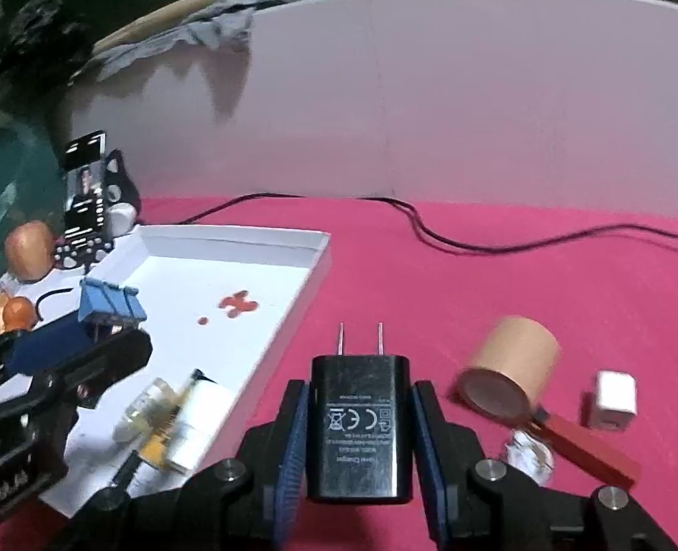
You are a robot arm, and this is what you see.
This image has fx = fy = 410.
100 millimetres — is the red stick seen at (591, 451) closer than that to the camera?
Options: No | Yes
No
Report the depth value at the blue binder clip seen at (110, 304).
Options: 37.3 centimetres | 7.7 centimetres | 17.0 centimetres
17.0 centimetres
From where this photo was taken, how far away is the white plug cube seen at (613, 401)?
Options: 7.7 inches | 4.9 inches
7.7 inches
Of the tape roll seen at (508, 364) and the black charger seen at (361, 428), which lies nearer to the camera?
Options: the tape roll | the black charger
the black charger
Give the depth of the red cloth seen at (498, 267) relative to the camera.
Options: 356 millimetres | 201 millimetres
356 millimetres
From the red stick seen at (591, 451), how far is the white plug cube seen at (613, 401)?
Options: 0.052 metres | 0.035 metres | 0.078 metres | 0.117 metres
0.035 metres
